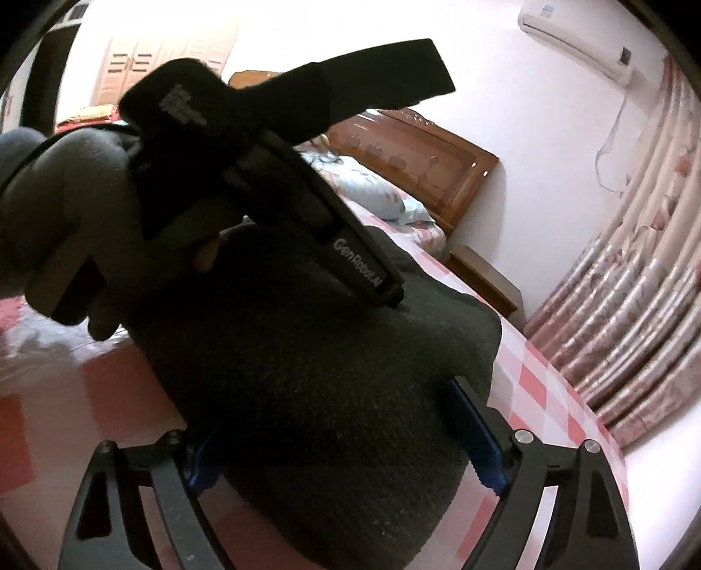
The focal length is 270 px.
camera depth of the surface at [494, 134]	122.8 cm
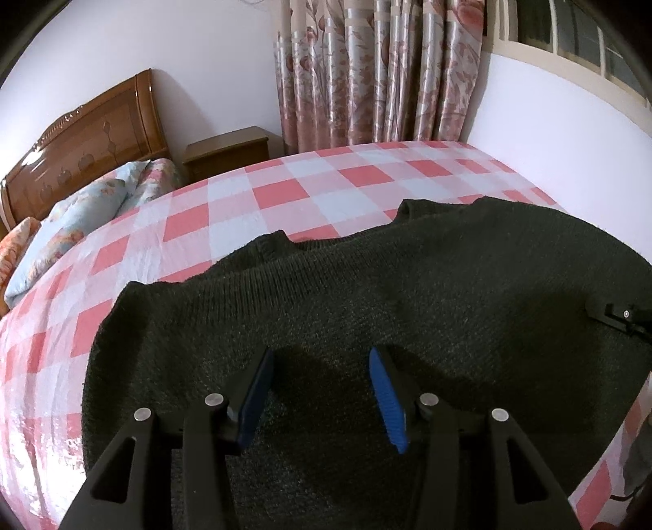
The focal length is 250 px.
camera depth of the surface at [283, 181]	29.1 cm
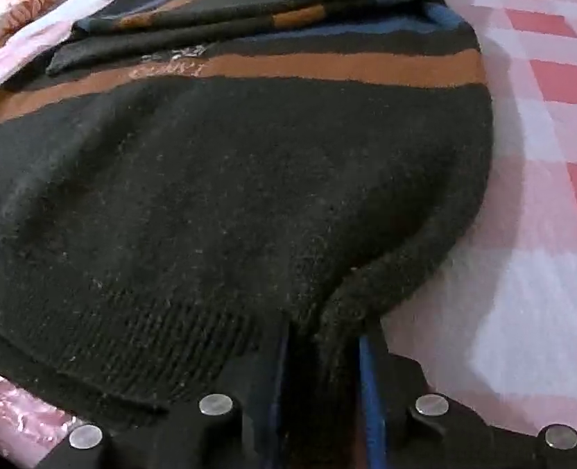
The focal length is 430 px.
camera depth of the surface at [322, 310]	12.1 cm
